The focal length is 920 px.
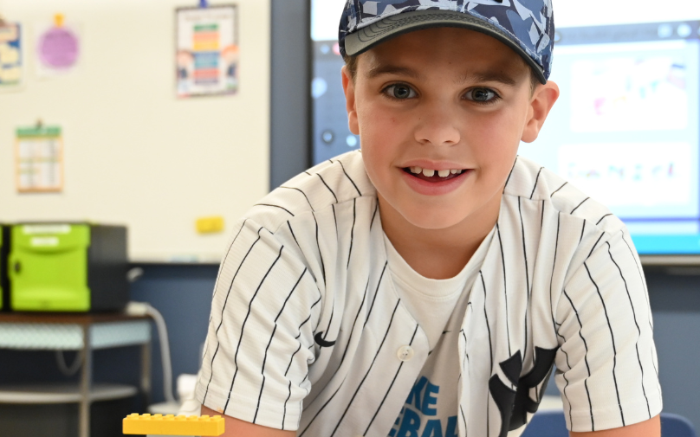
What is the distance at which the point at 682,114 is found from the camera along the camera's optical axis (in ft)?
11.1

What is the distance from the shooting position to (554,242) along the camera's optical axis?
1.09 meters

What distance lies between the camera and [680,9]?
3.41m

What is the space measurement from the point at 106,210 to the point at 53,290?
589 millimetres

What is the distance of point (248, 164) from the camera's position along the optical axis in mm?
3950

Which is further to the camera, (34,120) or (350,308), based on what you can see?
(34,120)

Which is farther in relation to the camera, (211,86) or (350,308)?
(211,86)

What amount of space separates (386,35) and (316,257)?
0.28 m

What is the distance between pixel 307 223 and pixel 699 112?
2.67 m

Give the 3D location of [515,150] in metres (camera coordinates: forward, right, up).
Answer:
(0.99, 0.18, 0.07)

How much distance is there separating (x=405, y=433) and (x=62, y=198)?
10.9 ft

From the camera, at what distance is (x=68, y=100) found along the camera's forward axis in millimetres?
4193

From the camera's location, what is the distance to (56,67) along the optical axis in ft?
13.8

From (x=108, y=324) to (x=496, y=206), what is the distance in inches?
112

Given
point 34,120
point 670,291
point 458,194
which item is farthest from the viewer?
point 34,120

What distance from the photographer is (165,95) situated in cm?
407

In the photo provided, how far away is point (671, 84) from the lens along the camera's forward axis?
3387mm

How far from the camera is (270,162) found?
3.94 meters

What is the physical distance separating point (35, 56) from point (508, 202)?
3.58m

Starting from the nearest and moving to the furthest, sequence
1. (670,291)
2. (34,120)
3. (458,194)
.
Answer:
(458,194) → (670,291) → (34,120)

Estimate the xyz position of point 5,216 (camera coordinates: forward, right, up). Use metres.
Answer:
(4.24, -1.56, 0.00)

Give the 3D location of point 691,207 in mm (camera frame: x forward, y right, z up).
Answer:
(3352, 1250, 41)

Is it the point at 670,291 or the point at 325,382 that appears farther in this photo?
the point at 670,291
